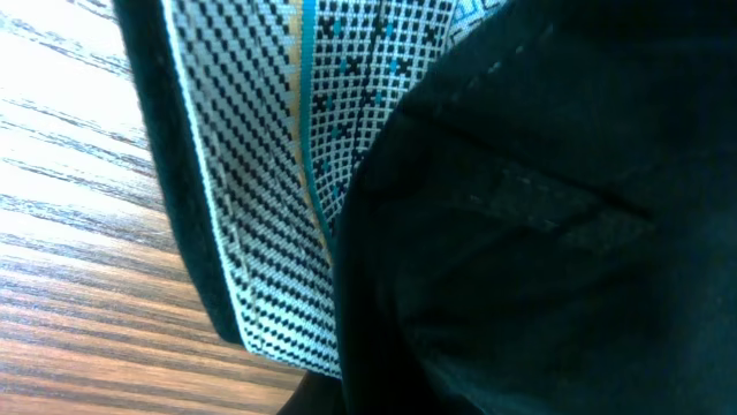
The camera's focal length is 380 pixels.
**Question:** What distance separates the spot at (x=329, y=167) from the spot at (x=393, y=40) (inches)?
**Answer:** About 1.0 inches apart.

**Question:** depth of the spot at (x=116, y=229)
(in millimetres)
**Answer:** Looks like 70 millimetres.

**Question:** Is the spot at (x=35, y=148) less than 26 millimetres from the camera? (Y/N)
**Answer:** N

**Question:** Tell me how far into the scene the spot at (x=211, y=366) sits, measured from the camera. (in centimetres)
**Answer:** Looks like 9.5 centimetres.

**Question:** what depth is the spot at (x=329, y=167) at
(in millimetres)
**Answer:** Its depth is about 70 millimetres.

